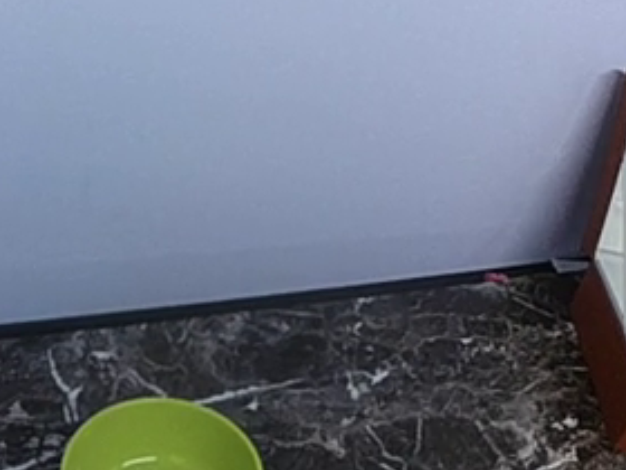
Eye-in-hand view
- What's the camera's distance to the surface at x=571, y=137?
- 68.0 cm.
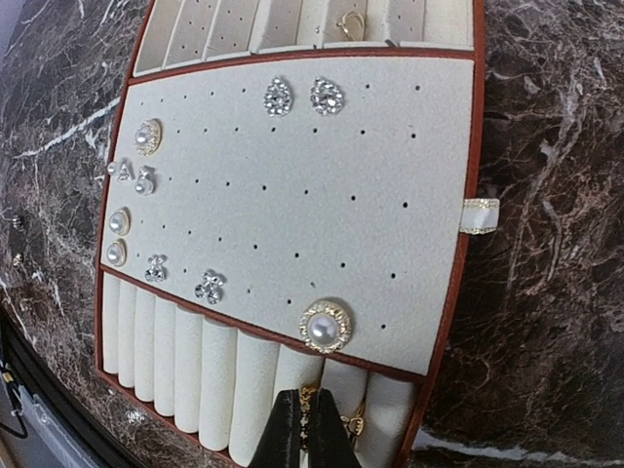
- What's the camera's distance to the surface at x=218, y=117?
- 11.0 cm.
